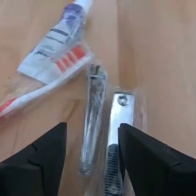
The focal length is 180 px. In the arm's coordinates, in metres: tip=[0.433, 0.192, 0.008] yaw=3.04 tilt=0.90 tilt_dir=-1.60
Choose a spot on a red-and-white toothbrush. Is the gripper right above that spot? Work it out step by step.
Red-and-white toothbrush: pixel (20, 101)
Where the gripper would land: (97, 134)
Error right in the image: about -0.059 m
Error up in the image: about 0.031 m
Image right, in the arm's axes = (cos(yaw), sin(yaw)) = (cos(3.04), sin(3.04)) = (-0.995, 0.101)
Image up, in the arm's axes = (-sin(yaw), cos(yaw)) = (-0.101, -0.995)
Move = error right * image right + error up * image up = -0.059 * (-0.995, 0.101) + 0.031 * (-0.101, -0.995) = (0.056, -0.037) m
Goal = tip + move = (0.433, 0.192) + (0.056, -0.037) = (0.489, 0.155) m
Distance to move = sqrt(0.056^2 + (-0.037)^2) = 0.067 m
Lined up (within 0.02 m)? 0.067 >= 0.02, so no
